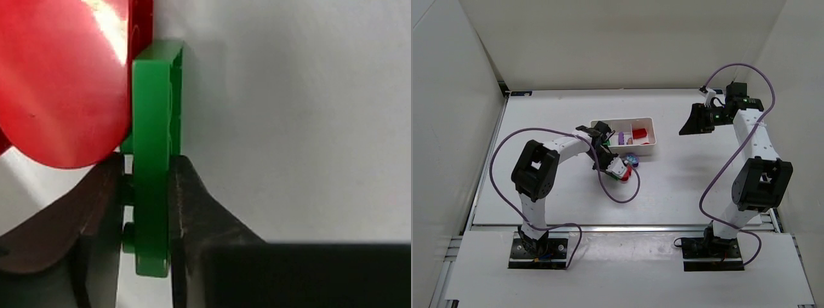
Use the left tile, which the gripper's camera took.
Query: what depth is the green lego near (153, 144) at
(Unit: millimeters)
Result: It's 124mm away.
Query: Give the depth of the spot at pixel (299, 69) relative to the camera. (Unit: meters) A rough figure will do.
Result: Somewhere near 0.15m.
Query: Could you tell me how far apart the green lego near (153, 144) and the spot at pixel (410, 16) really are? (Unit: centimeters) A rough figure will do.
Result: approx 9cm
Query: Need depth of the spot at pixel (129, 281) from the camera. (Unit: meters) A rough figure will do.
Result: The depth is 0.18m.
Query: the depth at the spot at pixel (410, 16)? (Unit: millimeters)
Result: About 142mm.
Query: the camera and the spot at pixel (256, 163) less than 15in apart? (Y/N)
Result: Y.
